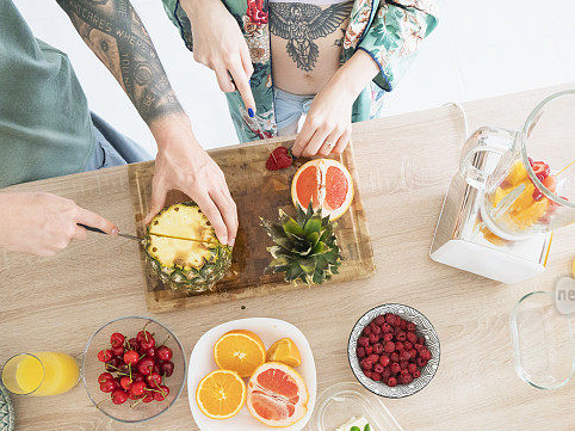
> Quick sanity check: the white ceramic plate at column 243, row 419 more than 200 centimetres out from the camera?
nope
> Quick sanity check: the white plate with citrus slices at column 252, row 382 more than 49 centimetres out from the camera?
yep
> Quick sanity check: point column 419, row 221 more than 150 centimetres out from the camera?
nope
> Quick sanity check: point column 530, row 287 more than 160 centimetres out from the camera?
nope
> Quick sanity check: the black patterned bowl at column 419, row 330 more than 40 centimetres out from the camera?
yep
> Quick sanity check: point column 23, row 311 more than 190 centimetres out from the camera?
nope
